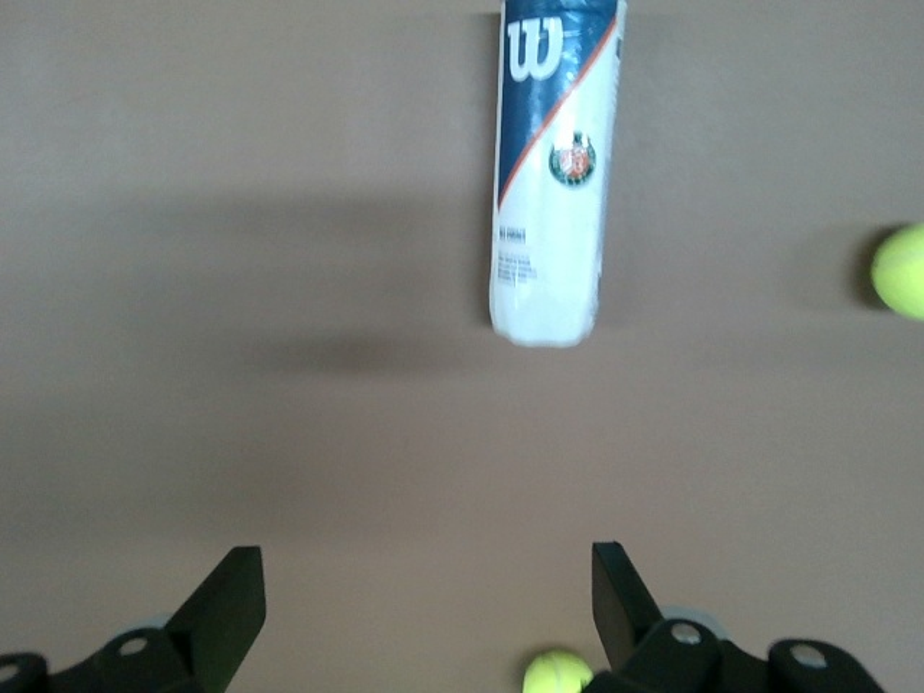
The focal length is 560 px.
Suppose the lens faces north horizontally: is the ball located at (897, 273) more to the west or east of the image centre? Answer: East
Was the camera aimed too far right to have the ball centred? Answer: No
